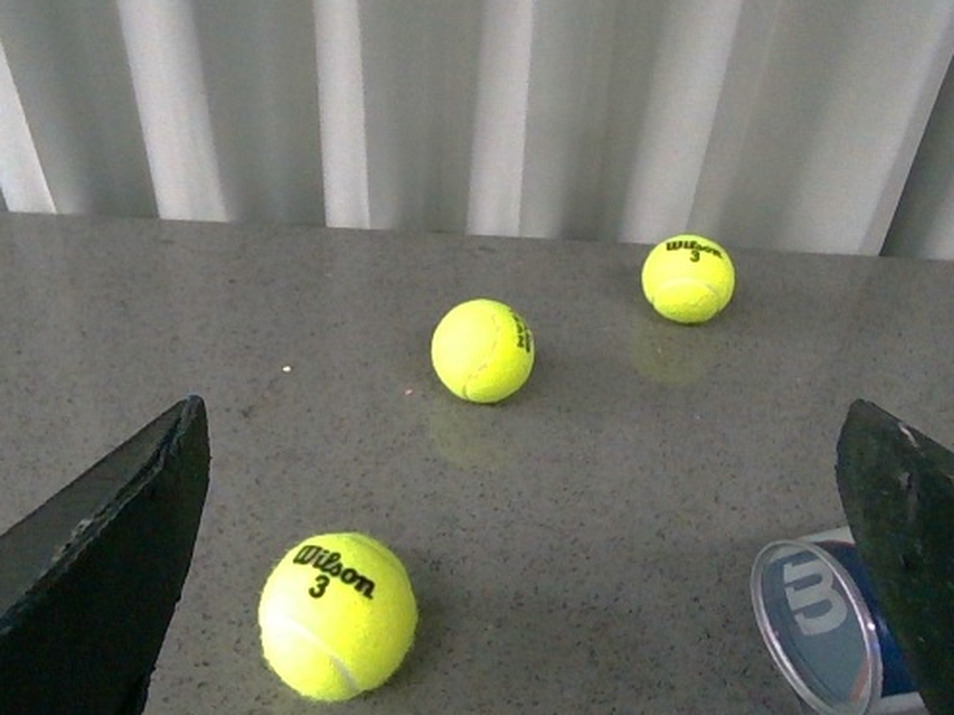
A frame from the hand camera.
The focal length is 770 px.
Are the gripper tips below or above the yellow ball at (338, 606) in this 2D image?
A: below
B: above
B

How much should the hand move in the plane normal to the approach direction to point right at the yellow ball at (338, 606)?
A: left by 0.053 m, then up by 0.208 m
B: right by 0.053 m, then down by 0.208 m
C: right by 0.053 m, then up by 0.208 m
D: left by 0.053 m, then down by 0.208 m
D

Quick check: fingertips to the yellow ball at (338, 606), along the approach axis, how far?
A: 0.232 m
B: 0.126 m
B

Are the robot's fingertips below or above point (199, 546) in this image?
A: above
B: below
A

